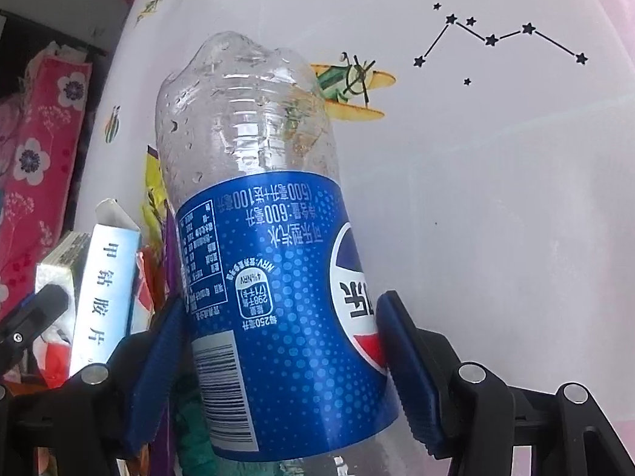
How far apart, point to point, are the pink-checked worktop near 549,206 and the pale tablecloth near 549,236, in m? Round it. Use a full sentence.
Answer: The 3D distance between the pink-checked worktop near 549,206 and the pale tablecloth near 549,236 comes to 0.01m.
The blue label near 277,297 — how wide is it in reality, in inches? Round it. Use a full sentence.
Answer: To fit around the blue label near 277,297, the fingers should spread 2in.
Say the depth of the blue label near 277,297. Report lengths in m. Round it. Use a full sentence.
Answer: The blue label near 277,297 sits 0.10m from the camera.
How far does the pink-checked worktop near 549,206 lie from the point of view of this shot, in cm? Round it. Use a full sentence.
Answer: The camera is separated from the pink-checked worktop near 549,206 by 10cm.
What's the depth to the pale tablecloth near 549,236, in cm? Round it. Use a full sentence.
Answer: The z-distance from the camera to the pale tablecloth near 549,236 is 10cm.
